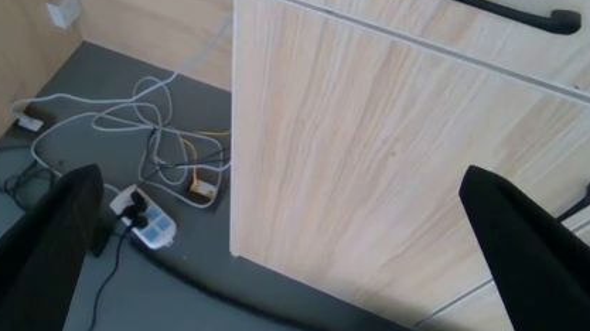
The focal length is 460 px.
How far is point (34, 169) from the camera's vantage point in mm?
1105

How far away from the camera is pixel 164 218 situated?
106.9 cm

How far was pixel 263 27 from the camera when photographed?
0.488m

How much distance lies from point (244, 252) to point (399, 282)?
1.068 feet

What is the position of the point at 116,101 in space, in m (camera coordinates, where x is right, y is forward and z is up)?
(-0.474, 1.231, 0.172)

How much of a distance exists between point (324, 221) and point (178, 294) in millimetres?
437

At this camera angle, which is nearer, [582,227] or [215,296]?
[582,227]

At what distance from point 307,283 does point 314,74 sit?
60.5 cm

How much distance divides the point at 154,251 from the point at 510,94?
83.1 cm

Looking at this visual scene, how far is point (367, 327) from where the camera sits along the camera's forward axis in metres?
1.036

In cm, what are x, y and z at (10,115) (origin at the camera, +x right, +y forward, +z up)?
(-72.1, 114.6, 12.9)

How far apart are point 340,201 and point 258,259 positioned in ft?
1.190

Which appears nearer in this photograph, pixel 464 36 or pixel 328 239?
pixel 464 36

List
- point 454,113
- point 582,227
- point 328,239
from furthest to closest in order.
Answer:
point 328,239
point 582,227
point 454,113

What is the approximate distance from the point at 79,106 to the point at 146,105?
173 millimetres

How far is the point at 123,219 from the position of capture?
3.466 feet

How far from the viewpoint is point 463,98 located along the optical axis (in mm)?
478

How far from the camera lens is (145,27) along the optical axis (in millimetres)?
1205

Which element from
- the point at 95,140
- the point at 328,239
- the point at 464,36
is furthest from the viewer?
the point at 95,140

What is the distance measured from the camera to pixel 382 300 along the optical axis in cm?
93.7

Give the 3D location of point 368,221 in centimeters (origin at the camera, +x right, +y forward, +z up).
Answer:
(11.1, 72.2, -8.5)

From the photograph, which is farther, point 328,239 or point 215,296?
point 215,296

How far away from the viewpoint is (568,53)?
0.407 meters
